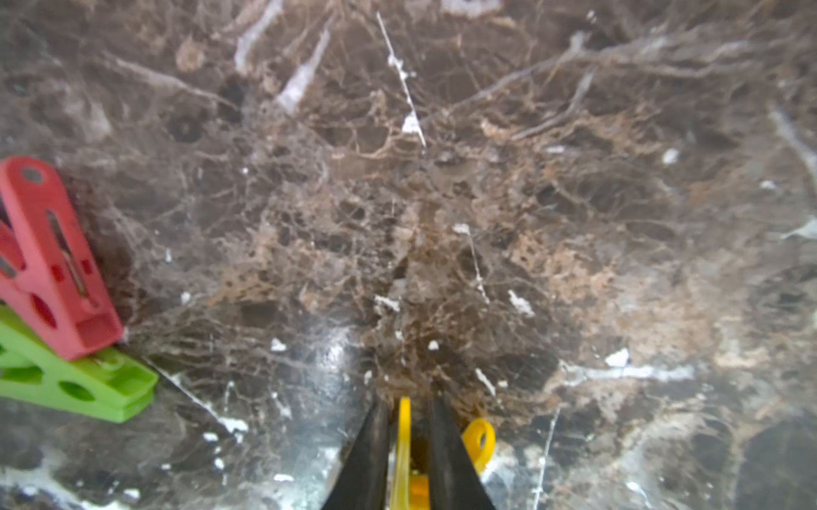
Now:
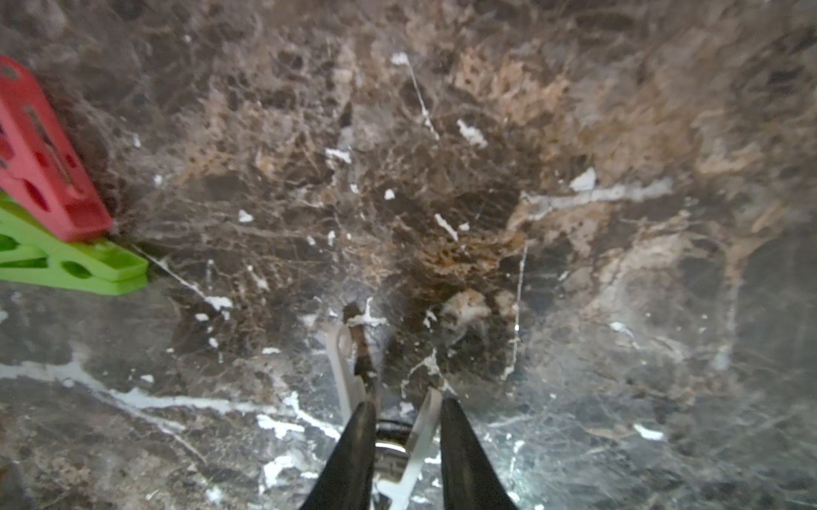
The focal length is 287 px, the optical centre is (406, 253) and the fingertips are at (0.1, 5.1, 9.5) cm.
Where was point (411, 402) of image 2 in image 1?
out of view
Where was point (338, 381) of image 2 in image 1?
out of view
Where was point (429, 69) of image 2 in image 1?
[488, 242]
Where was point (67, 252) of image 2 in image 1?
[68, 371]
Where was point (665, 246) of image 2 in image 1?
[682, 422]
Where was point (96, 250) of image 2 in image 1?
[102, 370]
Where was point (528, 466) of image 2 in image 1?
out of view
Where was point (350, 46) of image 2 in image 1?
[415, 209]
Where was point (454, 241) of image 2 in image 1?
[491, 395]
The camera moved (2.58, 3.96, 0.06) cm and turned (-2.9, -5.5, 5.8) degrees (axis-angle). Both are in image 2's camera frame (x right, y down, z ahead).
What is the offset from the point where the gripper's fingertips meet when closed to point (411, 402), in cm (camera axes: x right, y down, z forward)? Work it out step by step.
Match in image 1: out of view, so can't triangulate
Estimated depth ≈ 10.9 cm
Right of the camera ≈ 0.2 cm
Down from the camera ≈ 5.3 cm
From the fingertips = (right, down, depth) - fingertips = (0.2, 5.3, 10.9) - (0.1, 5.1, 9.5) = (0.1, 0.2, 1.4) cm
Between the fingers? maybe
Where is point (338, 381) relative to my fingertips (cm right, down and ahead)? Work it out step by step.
Match in image 1: out of view, so can't triangulate
Estimated depth ≈ 10.3 cm
Right of the camera ≈ -2.4 cm
Down from the camera ≈ 4.3 cm
From the fingertips = (right, down, depth) - fingertips = (-2.4, 4.3, 10.3) - (0.1, 5.1, 9.5) = (-2.5, -0.8, 0.8) cm
Between the fingers? maybe
